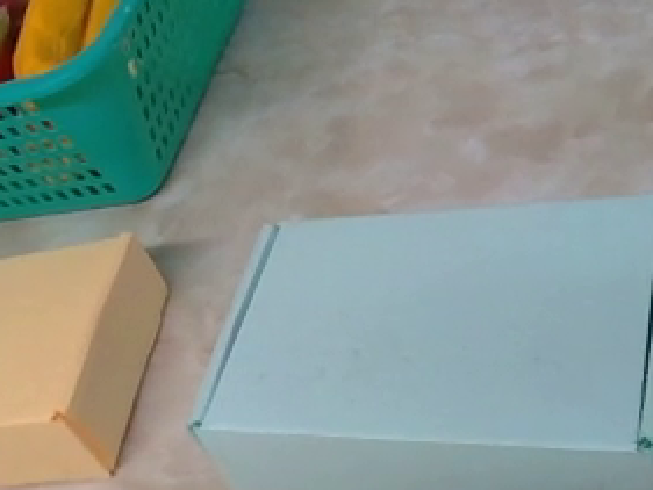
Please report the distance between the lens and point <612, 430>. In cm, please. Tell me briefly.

Point <612, 430> sits 26.1 cm from the camera.

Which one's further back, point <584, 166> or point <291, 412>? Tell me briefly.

Seen from the camera, of point <584, 166> and point <291, 412> the further one is point <584, 166>.

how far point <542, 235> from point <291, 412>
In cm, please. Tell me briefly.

The real-world distance between point <542, 235> and point <291, 412> is approximately 10.4 cm.

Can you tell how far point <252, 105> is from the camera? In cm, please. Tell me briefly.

The camera sees point <252, 105> at a depth of 52.4 cm.

